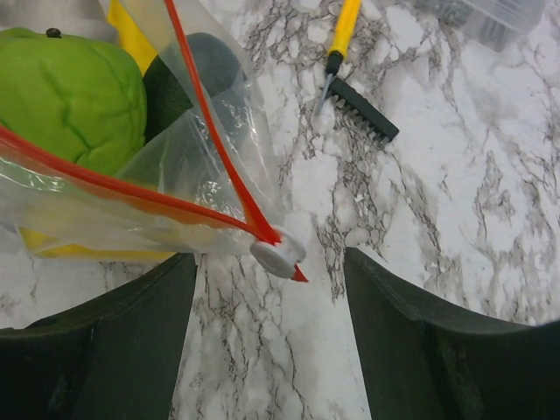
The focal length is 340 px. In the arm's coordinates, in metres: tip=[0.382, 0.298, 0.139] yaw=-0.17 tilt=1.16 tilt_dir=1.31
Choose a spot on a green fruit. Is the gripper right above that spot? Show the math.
Green fruit: pixel (73, 92)
Where the gripper would land: (268, 257)
Offset right in the picture ≈ -0.079 m
Offset up in the picture ≈ 0.057 m
Picture right, in the arm's axes = (cos(yaw), sin(yaw)) = (cos(-0.17), sin(-0.17)) = (0.986, -0.169)
Picture up, in the arm's axes = (-sin(yaw), cos(yaw)) = (0.169, 0.986)
Move = offset right × picture right + offset up × picture up = -0.079 × (0.986, -0.169) + 0.057 × (0.169, 0.986) = (-0.068, 0.070) m
Target = tip + move = (0.382, 0.298) + (-0.068, 0.070) = (0.314, 0.368) m
Length of the move = √((-0.068)² + 0.070²) = 0.098 m
Lined up (within 0.02 m)? 0.098 ≥ 0.02, so no
